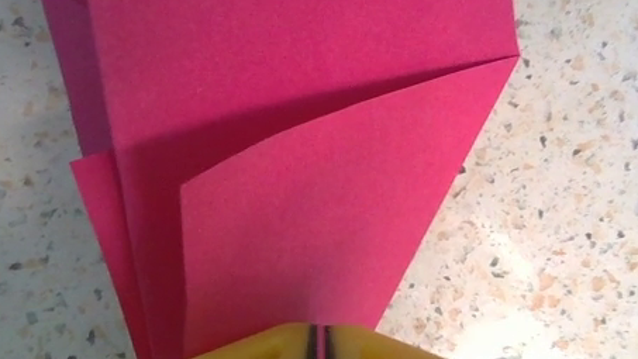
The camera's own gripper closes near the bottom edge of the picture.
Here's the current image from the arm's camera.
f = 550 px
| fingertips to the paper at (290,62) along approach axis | 1.1 inches |
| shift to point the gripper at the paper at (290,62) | left 0.2 inches, then up 1.6 inches |
